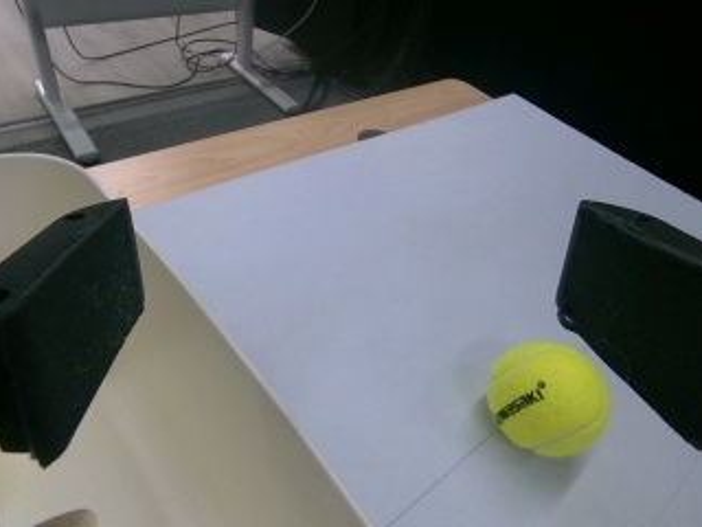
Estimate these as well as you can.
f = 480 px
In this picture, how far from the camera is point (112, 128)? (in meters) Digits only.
1.587

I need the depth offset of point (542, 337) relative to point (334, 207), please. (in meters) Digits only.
-0.057

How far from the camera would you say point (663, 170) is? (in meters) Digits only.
1.157

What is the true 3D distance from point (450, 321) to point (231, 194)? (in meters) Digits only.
0.215

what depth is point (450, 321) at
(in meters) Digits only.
0.366

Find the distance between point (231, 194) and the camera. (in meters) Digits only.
0.416

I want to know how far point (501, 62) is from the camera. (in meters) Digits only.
1.428

